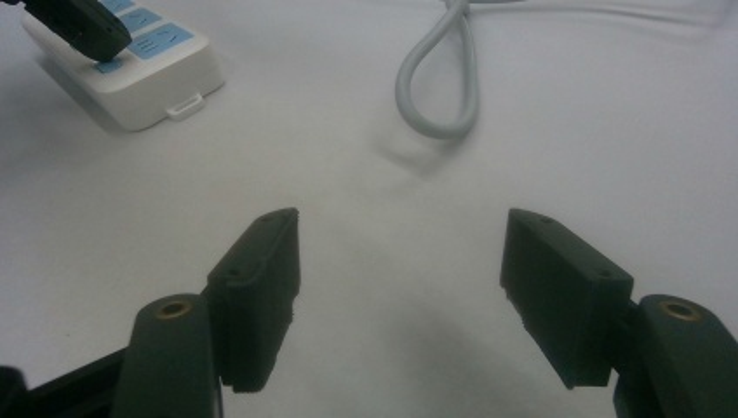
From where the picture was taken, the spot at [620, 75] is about 21 cm away.
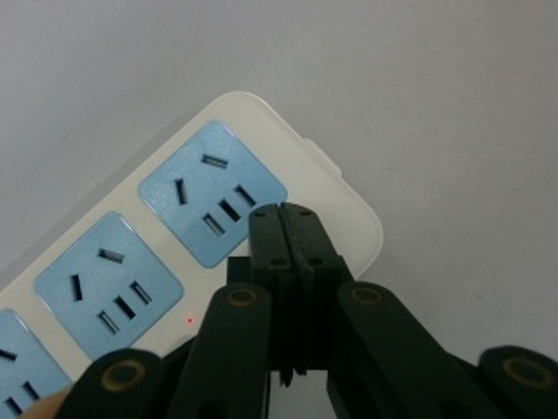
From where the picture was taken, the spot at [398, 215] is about 15 cm away.
